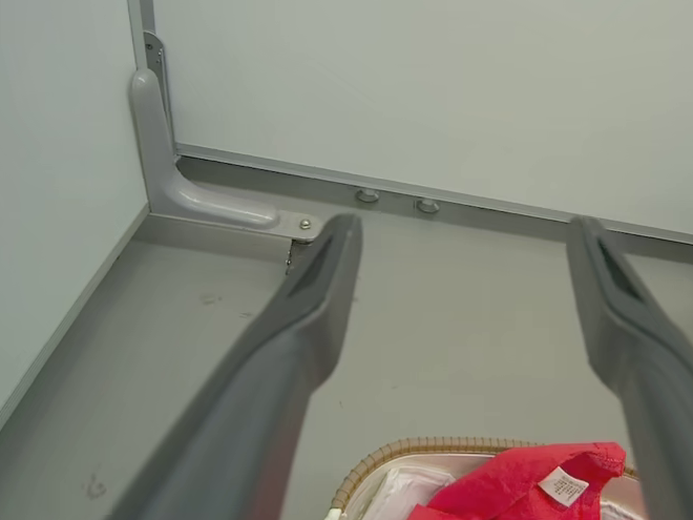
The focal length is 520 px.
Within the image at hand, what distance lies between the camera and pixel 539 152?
682 mm

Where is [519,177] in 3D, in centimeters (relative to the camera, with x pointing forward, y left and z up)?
(71.5, -25.5, 12.2)

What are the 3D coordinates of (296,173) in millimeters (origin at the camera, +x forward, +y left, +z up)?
(766, 70, 128)

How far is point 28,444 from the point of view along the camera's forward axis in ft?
1.795

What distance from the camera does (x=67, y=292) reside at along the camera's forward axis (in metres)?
0.536

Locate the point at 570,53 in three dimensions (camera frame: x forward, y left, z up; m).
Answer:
(0.574, -0.278, 0.259)

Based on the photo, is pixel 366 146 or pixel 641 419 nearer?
pixel 641 419

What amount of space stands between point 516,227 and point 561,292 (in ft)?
0.480

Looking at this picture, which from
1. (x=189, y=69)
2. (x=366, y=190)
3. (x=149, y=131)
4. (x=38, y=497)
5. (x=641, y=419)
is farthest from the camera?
(x=366, y=190)

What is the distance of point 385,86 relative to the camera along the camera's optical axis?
0.647 meters

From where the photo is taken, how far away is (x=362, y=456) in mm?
554

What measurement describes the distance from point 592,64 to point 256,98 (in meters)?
0.441

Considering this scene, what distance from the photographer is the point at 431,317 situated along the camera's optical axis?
2.247ft

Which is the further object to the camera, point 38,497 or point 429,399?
point 429,399

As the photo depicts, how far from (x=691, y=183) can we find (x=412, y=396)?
20.53 inches

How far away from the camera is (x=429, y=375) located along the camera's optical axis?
0.624 meters

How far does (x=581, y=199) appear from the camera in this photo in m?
0.726

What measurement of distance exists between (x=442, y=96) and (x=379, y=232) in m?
0.239

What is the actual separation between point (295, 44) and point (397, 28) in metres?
0.128

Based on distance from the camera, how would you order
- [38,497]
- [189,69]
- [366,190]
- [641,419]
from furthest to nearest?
[366,190] → [189,69] → [38,497] → [641,419]

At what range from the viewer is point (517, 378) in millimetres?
628

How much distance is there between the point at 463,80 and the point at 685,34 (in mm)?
283

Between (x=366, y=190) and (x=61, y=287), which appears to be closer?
(x=61, y=287)
